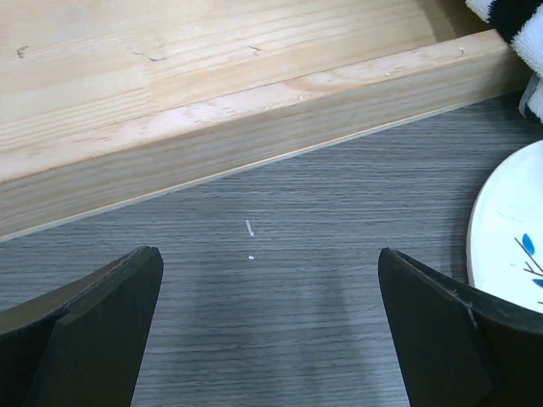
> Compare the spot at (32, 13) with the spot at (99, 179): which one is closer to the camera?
The spot at (99, 179) is closest.
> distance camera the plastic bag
I don't see a plastic bag.
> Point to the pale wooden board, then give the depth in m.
(211, 66), 0.265 meters
